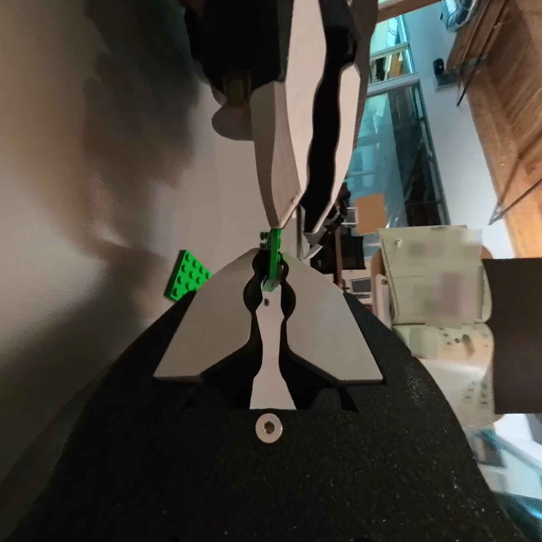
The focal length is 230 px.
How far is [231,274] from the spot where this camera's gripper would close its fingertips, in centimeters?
4.4

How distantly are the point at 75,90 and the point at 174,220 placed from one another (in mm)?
67

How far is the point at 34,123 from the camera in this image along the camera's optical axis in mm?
78

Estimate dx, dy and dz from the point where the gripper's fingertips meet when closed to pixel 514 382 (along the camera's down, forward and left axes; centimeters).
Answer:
(21.1, 26.8, -43.9)

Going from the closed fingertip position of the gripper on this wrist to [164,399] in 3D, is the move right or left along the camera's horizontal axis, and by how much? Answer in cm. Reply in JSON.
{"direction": "left", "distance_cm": 2.7}

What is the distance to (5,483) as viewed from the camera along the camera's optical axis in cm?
6.7

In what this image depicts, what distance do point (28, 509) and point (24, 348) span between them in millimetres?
50

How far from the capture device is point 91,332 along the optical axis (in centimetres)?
9.2

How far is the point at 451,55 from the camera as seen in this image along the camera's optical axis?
4071 millimetres

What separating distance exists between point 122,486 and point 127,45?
0.176 meters

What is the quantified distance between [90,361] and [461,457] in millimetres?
121

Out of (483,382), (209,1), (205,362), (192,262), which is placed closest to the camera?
(205,362)

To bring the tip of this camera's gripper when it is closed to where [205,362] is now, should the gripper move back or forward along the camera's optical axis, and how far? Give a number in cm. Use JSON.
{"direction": "back", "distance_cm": 7.7}

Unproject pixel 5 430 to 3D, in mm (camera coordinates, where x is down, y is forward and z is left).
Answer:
(48, 68, 79)

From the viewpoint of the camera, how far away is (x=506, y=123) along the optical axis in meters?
3.676

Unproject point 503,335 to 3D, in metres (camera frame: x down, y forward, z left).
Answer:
(0.118, 0.416, -0.425)

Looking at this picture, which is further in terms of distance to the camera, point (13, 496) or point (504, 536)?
point (13, 496)

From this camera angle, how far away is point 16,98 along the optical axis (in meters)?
0.074

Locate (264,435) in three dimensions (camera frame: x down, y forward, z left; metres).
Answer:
(0.037, 0.051, 0.002)

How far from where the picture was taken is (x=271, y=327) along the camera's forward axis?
0.308 meters

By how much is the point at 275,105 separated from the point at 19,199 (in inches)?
3.63

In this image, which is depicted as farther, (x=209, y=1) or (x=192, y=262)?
(x=192, y=262)

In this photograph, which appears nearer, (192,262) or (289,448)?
(289,448)

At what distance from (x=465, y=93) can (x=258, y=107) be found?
242.33 inches

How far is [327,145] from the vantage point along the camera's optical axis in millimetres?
123

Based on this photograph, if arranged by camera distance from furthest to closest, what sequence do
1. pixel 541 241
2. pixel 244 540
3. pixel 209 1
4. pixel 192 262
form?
pixel 541 241 → pixel 192 262 → pixel 209 1 → pixel 244 540

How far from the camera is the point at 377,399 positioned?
58mm
